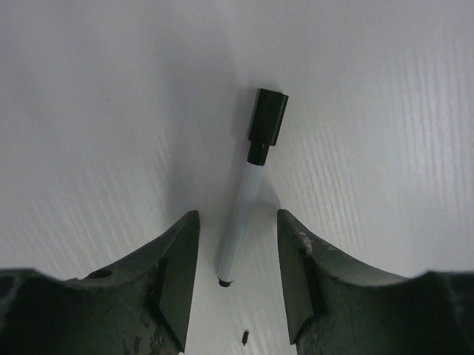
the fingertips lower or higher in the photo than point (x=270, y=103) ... lower
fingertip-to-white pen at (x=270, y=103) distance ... 5.8 centimeters
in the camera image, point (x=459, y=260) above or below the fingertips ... below
